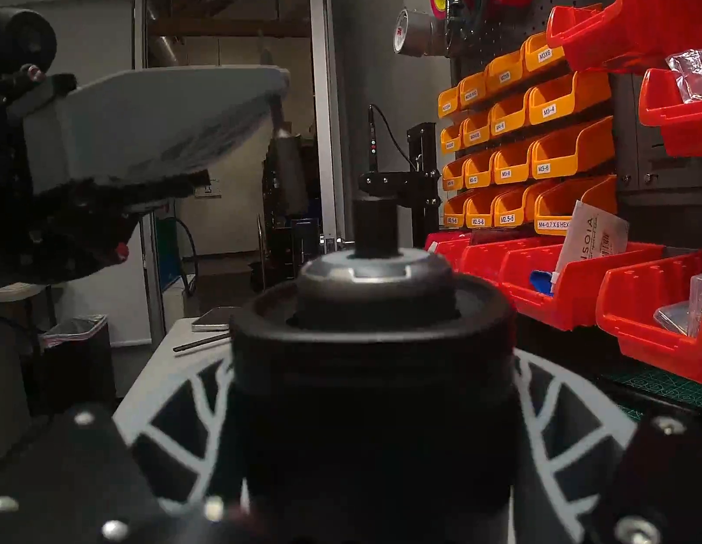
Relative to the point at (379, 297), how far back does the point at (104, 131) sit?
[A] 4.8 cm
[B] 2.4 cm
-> B
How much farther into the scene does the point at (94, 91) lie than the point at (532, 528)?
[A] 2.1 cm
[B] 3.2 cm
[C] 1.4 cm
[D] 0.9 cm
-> B
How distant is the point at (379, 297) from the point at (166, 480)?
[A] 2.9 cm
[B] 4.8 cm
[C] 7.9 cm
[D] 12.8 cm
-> B
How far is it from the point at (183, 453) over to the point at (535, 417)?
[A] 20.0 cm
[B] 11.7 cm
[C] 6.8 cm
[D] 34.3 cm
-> C
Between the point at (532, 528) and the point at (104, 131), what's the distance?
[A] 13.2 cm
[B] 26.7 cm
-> A
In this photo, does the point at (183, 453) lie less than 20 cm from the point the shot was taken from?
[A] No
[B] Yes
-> B
